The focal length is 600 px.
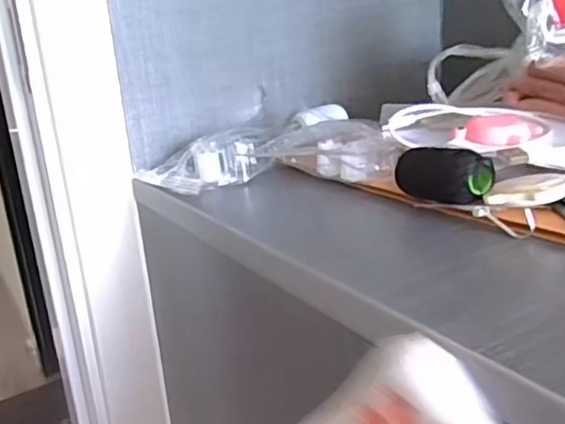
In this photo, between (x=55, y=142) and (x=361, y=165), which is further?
(x=55, y=142)

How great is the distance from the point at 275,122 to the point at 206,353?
8.82 inches

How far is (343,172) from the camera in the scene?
16.01 inches

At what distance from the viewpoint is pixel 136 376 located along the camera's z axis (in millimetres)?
544

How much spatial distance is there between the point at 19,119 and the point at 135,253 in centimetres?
14.7

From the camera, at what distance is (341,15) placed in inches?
22.21

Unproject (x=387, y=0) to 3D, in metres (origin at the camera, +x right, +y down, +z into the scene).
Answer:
(0.101, -0.206, 0.593)

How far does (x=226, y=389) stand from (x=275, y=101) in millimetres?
278

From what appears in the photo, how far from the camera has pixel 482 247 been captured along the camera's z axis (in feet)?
1.091

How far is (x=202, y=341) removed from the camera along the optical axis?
56.0cm

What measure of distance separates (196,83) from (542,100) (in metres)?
0.261

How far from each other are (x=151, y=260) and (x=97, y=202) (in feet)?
0.237

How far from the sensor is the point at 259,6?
1.703ft

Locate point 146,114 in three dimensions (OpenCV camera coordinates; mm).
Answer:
(-111, -80, 481)

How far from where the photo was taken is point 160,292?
53.1 cm

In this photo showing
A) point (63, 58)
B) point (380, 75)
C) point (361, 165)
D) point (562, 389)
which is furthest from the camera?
point (380, 75)

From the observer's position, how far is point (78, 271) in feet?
1.613

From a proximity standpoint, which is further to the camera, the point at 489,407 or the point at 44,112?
the point at 44,112

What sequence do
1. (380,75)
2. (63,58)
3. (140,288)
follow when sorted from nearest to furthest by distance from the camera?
1. (63,58)
2. (140,288)
3. (380,75)

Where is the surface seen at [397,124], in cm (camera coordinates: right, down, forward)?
(8.2, -6.4, 44.4)

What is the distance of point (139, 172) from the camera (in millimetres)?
487

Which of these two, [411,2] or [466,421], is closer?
[466,421]

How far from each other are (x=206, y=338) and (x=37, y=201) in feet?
0.647
